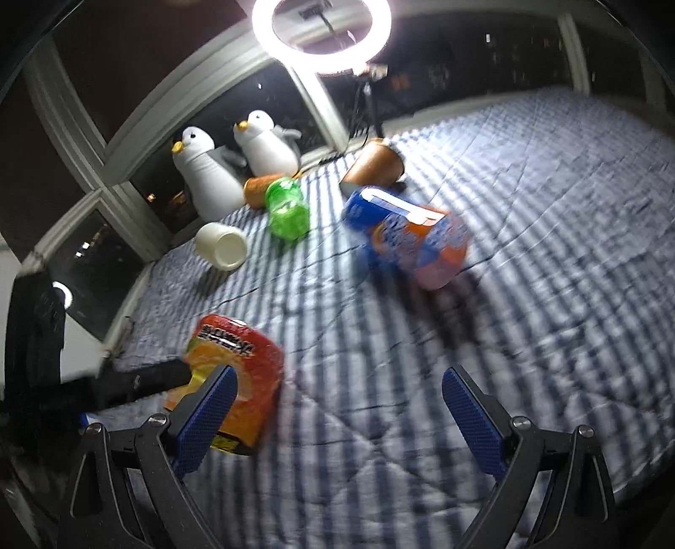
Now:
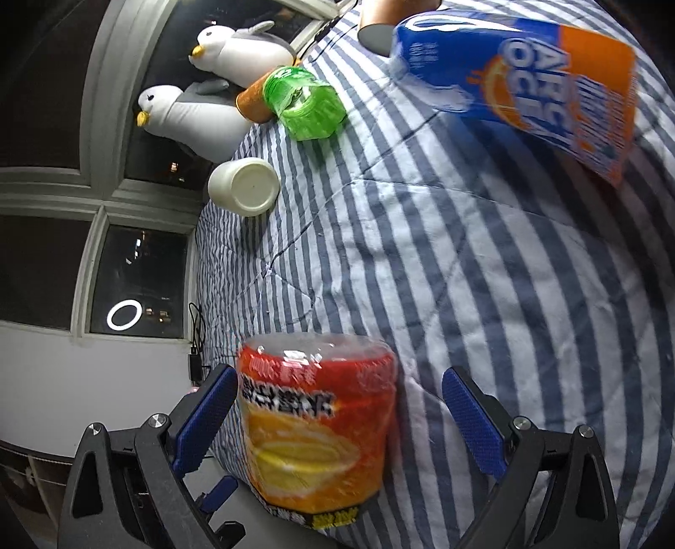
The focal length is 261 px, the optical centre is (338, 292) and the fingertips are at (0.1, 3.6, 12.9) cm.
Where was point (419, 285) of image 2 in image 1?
[309, 331]
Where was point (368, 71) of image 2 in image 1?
[335, 208]
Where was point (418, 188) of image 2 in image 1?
[328, 283]
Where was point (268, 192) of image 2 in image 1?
[237, 258]
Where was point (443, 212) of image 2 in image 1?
[336, 297]
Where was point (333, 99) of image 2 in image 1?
[305, 218]
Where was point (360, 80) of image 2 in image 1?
[328, 212]
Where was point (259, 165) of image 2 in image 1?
[240, 237]
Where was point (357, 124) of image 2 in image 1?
[312, 239]
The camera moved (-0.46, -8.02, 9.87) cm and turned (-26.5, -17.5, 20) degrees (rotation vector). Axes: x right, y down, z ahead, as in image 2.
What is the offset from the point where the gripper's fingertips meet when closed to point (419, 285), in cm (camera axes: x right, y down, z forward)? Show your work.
Match in image 1: (309, 331)
Lens distortion: small
With the camera's turn undone = (309, 331) rotated by (26.5, 17.5, -20) degrees = (383, 202)
Shift in y = 202 − 285 = -83 px
Pixels from centre = 202 − 292 = -90 px
Depth = (focal length × move down − pixels from centre × move ahead) ÷ shift = (261 × (-8.02) − (-90) × 9.87) ÷ (-83) = (-2093.22 − (-888.3)) ÷ (-83) = -1204.92 ÷ (-83) = 14.5 cm
Right of the camera = (x − centre x) × depth ÷ focal length = (419 − 338) × 14.5 ÷ 261 = 4.5 cm
Down from the camera = (y − centre y) × depth ÷ focal length = (285 − 292) × 14.5 ÷ 261 = -0.4 cm
From the fingertips = (right, down, depth) − fingertips = (4.5, -0.4, 14.5) − (0.1, 3.6, 12.9) = (4.4, -4.0, 1.6) cm
Would the fingertips close on that exact spot? no
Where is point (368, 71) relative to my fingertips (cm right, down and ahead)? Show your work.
Match in image 1: (335, 208)
Lens distortion: too large to triangulate
Depth by eye ≈ 19.1 cm
Right of the camera ≈ 2.9 cm
Down from the camera ≈ -22.3 cm
From the fingertips = (right, down, depth) − fingertips = (2.9, -22.3, 19.1) − (0.1, 3.6, 12.9) = (2.8, -25.9, 6.2) cm
Would the fingertips close on that exact spot? no
